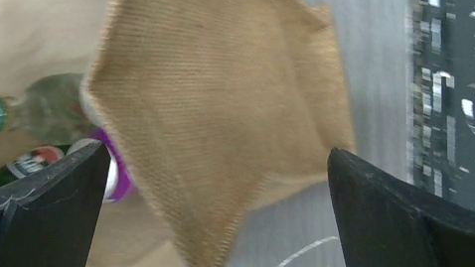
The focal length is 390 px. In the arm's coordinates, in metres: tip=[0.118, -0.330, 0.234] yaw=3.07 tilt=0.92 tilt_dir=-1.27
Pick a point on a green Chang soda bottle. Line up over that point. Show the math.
Green Chang soda bottle: at (49, 112)
Spot straight below the gripper: (321, 120)
Error right in the image ≈ -0.197 m
Error up in the image ≈ 0.005 m
Image right, in the arm's axes = (cos(yaw), sin(yaw)) = (cos(3.07), sin(3.07)) = (-0.997, 0.072)
Image up, in the arm's axes = (-sin(yaw), cos(yaw)) = (-0.072, -0.997)
Move = error right × image right + error up × image up = -0.197 × (-0.997, 0.072) + 0.005 × (-0.072, -0.997) = (0.196, -0.019) m
New position = tip + move = (0.118, -0.330) + (0.196, -0.019) = (0.314, -0.349) m
Distance to move = √(0.196² + (-0.019)²) = 0.197 m
Lined up before the move (within 0.02 m)? 0.197 ≥ 0.02, so no
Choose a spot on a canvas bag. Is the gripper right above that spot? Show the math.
Canvas bag: at (300, 48)
Spot straight below the gripper: (321, 120)
Error right in the image ≈ -0.014 m
Error up in the image ≈ 0.059 m
Image right, in the arm's axes = (cos(yaw), sin(yaw)) = (cos(3.07), sin(3.07)) = (-0.997, 0.072)
Image up, in the arm's axes = (-sin(yaw), cos(yaw)) = (-0.072, -0.997)
Move = error right × image right + error up × image up = -0.014 × (-0.997, 0.072) + 0.059 × (-0.072, -0.997) = (0.010, -0.060) m
New position = tip + move = (0.118, -0.330) + (0.010, -0.060) = (0.128, -0.390) m
Distance to move = √(0.010² + (-0.060)²) = 0.061 m
Lined up (within 0.02 m)? 0.061 ≥ 0.02, so no
